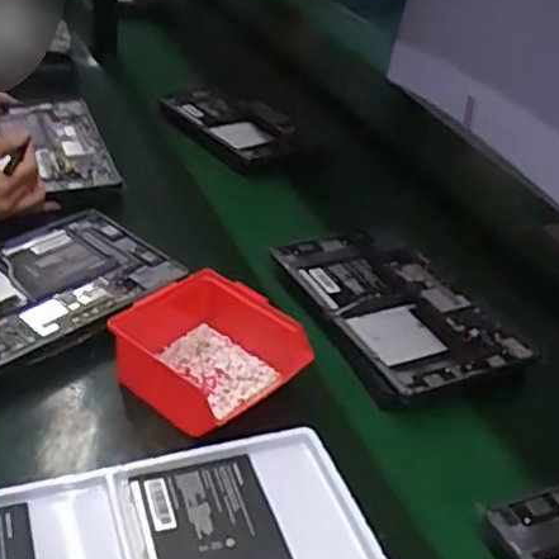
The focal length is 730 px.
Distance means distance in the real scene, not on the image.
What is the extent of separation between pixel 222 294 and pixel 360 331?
142mm

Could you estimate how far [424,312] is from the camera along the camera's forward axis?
0.73 m

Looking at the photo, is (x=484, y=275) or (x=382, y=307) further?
(x=484, y=275)

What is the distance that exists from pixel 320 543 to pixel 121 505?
0.459 feet

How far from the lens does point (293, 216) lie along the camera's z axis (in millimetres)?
941

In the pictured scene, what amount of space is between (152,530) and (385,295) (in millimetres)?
362

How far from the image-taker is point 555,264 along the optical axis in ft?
3.00

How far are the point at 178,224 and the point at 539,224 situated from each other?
1.477 feet

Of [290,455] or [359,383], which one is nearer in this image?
[290,455]

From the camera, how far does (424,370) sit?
0.65 metres

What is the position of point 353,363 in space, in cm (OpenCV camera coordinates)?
(6.8, 7.7, 67.1)

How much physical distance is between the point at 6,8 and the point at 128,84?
0.920 feet

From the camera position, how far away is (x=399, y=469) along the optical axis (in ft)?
1.86

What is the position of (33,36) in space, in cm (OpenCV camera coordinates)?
(-43.0, -42.5, 126.5)

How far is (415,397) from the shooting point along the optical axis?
2.071 ft

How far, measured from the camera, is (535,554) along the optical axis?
1.658ft

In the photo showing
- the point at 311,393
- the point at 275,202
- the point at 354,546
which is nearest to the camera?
the point at 354,546

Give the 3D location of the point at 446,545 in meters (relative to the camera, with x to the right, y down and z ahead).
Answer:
(0.119, 0.189, 0.515)

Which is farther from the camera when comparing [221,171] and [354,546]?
[221,171]

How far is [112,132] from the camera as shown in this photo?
3.588ft

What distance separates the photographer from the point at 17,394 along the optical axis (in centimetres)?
58.5

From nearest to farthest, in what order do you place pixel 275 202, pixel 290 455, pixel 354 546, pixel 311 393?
pixel 354 546
pixel 290 455
pixel 311 393
pixel 275 202

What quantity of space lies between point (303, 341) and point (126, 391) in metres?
0.16
